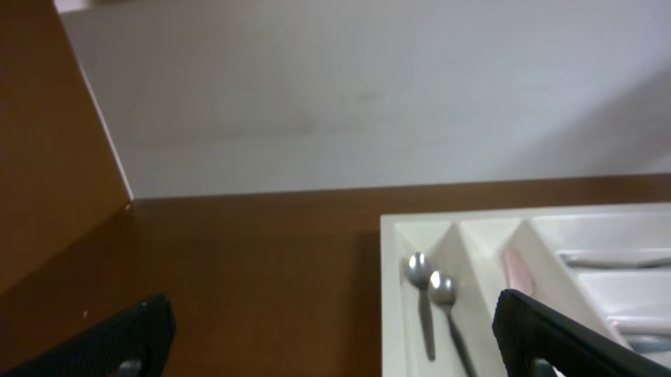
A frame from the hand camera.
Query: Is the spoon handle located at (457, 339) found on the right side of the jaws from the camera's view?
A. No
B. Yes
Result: B
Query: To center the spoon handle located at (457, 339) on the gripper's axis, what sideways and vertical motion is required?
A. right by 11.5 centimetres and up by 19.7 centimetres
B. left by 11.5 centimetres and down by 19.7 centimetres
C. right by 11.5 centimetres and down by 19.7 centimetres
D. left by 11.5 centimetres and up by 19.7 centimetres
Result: C
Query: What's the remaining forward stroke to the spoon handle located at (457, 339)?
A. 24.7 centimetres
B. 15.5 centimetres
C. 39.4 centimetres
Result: B
